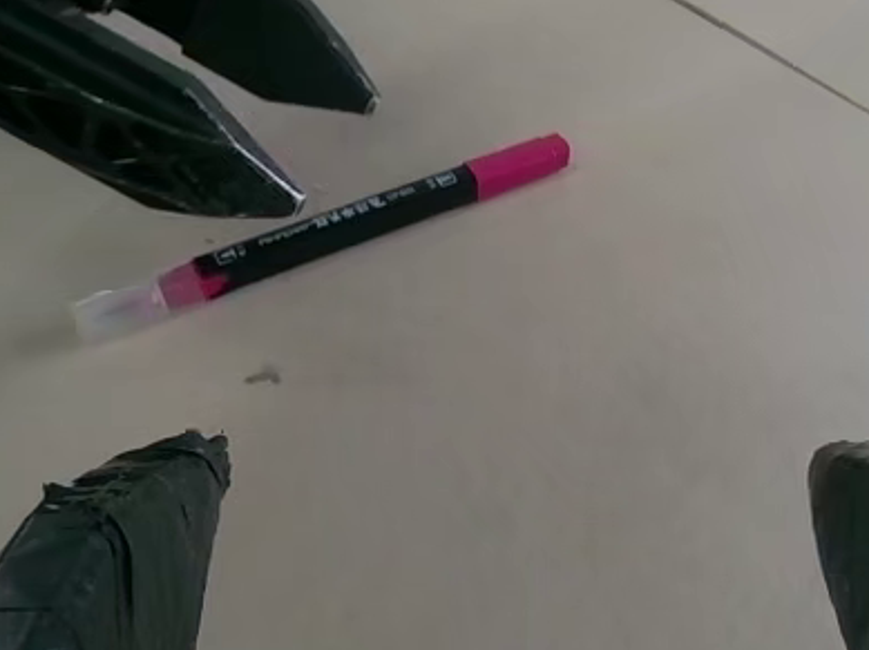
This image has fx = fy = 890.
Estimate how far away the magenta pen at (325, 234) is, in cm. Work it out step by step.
True size ≈ 14.7 cm
Edge pixels: (79, 325), (567, 145)
Size in pixels = √((567 - 79)² + (325 - 145)²) = 520 px
Depth = focal length × true size / size in pixels = 890 × 14.7 / 520 = 25.2 cm
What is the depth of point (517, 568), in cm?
18.5
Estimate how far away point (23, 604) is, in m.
0.063
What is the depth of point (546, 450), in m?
0.203
